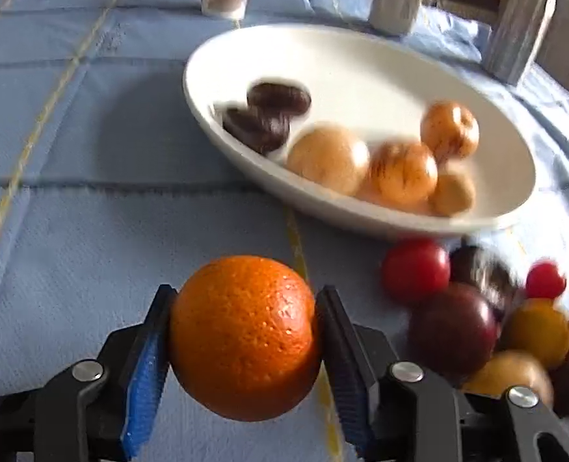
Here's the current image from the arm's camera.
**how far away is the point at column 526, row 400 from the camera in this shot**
~70 millimeters

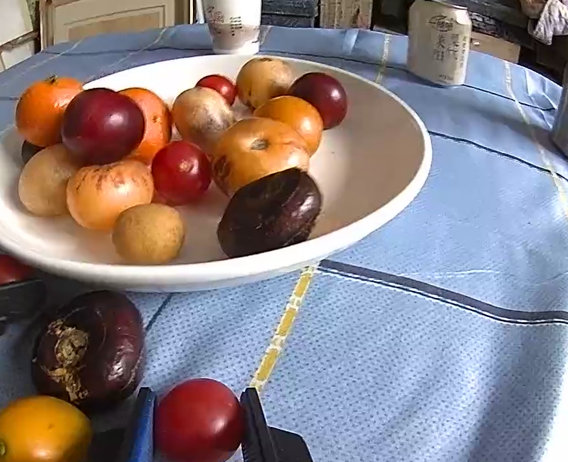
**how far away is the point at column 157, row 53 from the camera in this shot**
~462 millimeters

